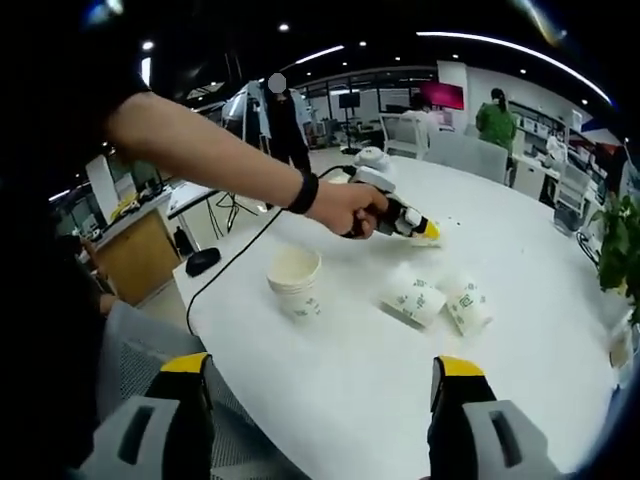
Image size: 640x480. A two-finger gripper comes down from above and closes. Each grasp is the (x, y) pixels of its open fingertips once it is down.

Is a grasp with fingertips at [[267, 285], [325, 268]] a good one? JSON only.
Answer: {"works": true}

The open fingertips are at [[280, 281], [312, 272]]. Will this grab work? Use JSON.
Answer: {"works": false, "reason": "too_narrow"}

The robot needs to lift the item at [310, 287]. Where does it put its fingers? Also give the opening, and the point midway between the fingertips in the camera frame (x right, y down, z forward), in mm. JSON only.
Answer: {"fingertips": [[265, 288], [328, 270]], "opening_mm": 90, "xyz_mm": [-31, 34, 284]}

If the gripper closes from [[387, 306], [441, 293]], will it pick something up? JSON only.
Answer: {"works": false, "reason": "blocked"}

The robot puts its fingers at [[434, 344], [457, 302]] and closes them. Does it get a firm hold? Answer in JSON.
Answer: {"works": false, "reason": "misses"}

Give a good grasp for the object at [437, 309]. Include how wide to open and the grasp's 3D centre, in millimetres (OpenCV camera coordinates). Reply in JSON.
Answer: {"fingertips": [[397, 319], [430, 283]], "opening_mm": 88, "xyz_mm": [135, 65, 272]}

